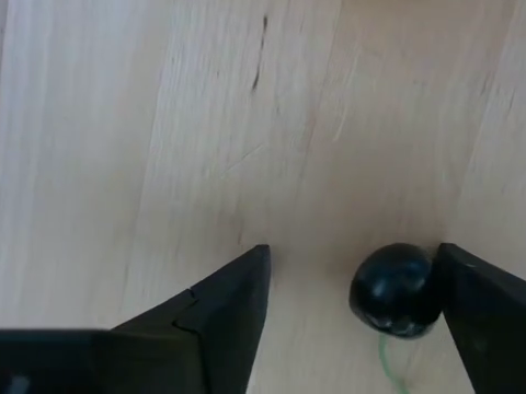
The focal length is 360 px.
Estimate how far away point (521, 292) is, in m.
0.071
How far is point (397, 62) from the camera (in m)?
0.095
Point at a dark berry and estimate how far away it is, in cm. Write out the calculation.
Position in the image: (392, 287)
Opposite edges: (379, 330), (420, 248)
Apparent span = sqrt((420 - 379)^2 + (330 - 248)^2) = 92 px
Actual span ≈ 2.4 cm
Depth = focal length * actual span / apparent span = 360 * 2.4 / 92 = 9.4 cm
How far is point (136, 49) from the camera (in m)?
0.096
